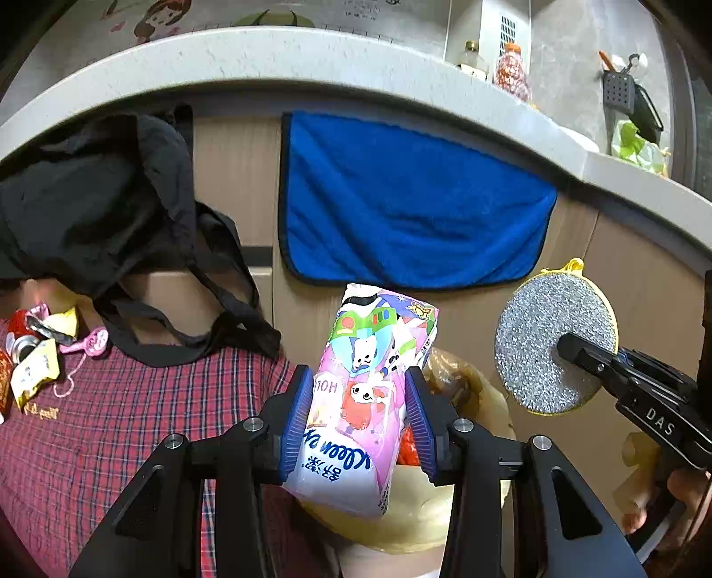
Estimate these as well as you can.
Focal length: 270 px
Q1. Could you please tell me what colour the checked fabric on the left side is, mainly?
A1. The checked fabric is mainly dark red, with darker lines crossing it.

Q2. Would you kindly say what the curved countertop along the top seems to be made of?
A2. Pale speckled stone

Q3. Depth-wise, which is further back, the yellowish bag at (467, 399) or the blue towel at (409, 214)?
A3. The yellowish bag

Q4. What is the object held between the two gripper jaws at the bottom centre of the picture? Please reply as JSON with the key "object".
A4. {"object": "pack of tissues"}

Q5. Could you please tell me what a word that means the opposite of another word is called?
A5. A word that means the opposite of another word is called an antonym.

